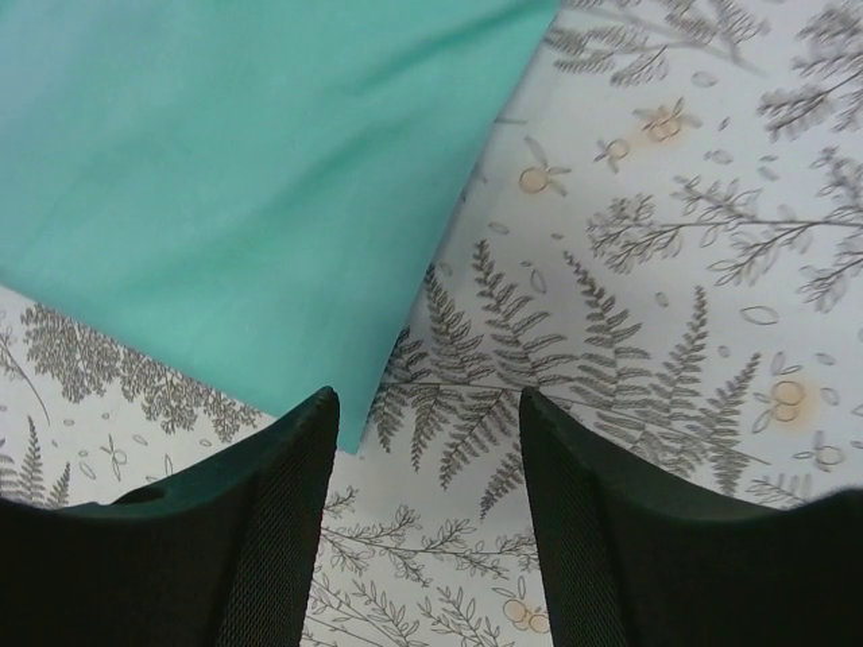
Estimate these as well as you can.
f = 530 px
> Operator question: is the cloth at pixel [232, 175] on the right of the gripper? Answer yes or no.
No
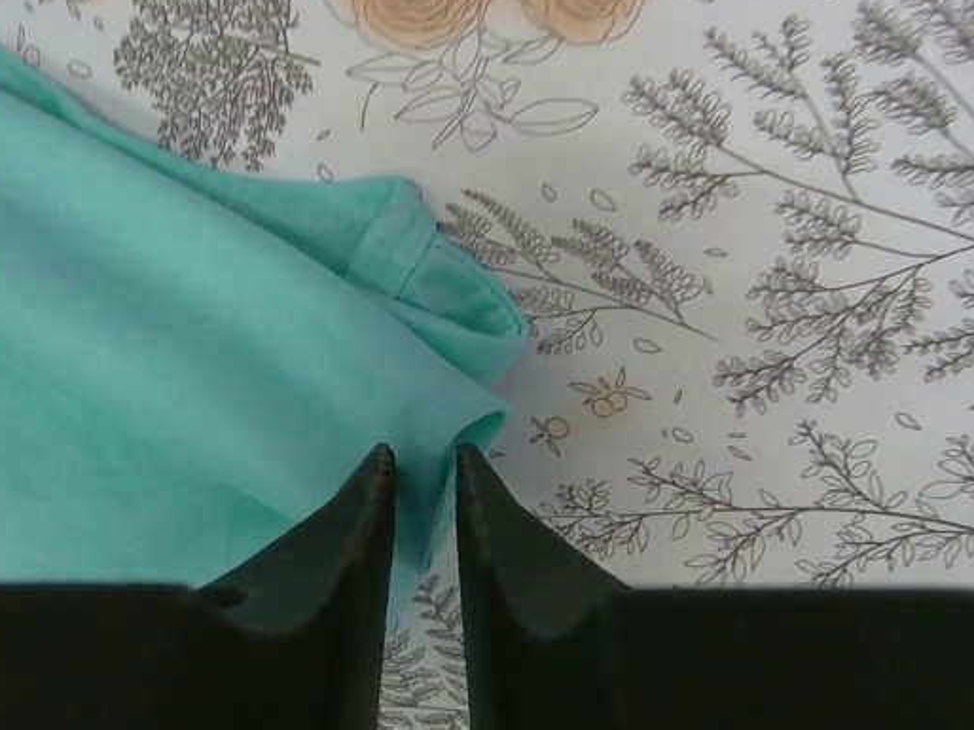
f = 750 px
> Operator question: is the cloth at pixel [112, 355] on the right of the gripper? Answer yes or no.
No
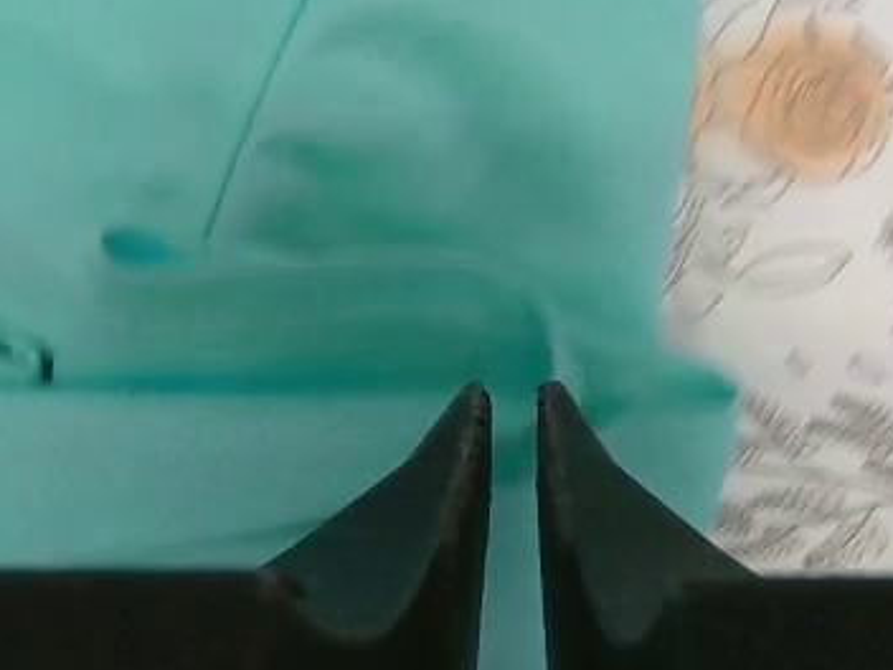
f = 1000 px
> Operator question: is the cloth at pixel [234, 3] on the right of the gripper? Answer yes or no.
No
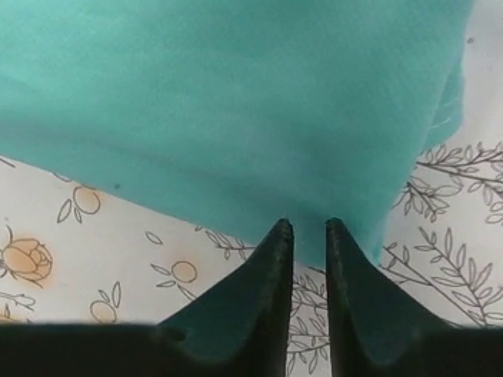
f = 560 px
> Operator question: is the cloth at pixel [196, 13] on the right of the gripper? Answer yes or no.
No
